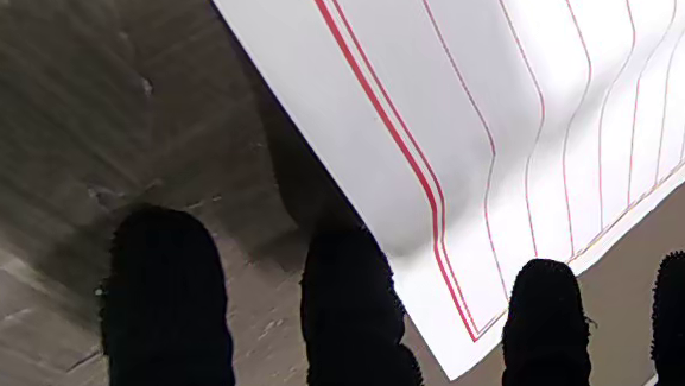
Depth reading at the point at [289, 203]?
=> About 14.6 centimeters.
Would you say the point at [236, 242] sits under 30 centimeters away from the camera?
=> Yes.
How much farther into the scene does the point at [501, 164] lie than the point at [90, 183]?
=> About 6.0 centimeters.
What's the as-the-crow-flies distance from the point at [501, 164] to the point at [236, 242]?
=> About 7.6 centimeters.
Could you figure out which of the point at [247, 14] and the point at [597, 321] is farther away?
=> The point at [597, 321].
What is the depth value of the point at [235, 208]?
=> About 13.9 centimeters.
